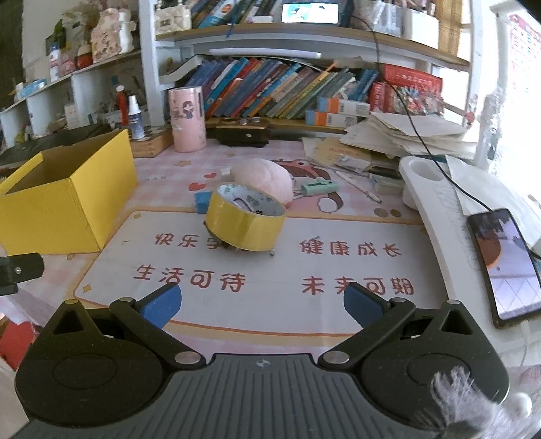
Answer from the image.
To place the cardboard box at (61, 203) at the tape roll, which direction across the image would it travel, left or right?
right

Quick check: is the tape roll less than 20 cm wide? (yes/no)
yes

